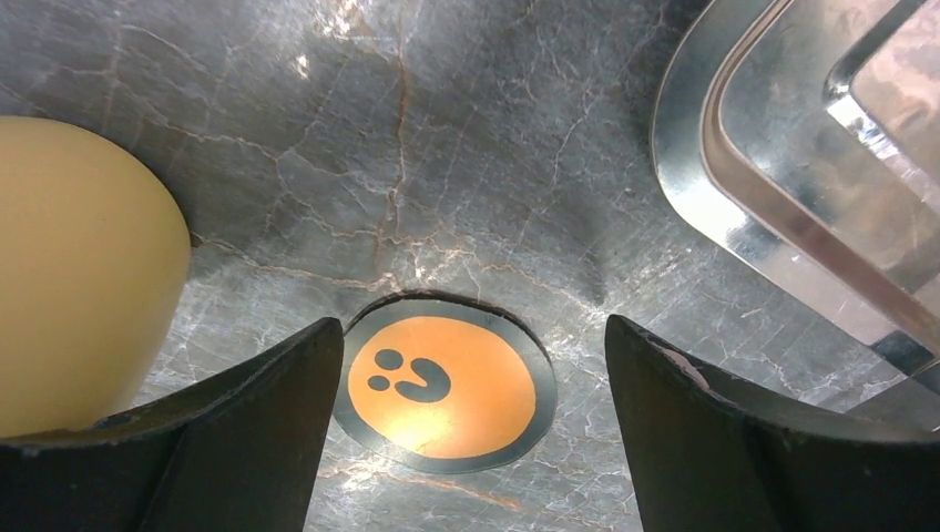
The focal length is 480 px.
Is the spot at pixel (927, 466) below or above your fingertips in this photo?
below

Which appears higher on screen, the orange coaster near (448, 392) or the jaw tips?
the jaw tips

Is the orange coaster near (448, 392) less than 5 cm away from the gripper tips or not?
yes

